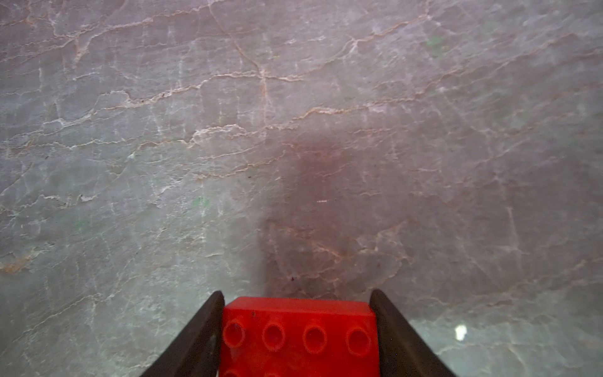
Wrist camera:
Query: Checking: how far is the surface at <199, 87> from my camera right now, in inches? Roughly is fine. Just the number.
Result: 6
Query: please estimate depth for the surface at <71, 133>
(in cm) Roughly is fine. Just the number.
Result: 17
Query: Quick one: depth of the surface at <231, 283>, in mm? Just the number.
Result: 131
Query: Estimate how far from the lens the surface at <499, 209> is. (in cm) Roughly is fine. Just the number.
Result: 12
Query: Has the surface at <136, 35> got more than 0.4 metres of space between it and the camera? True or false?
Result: False.
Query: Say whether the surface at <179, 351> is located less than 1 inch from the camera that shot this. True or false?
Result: False.
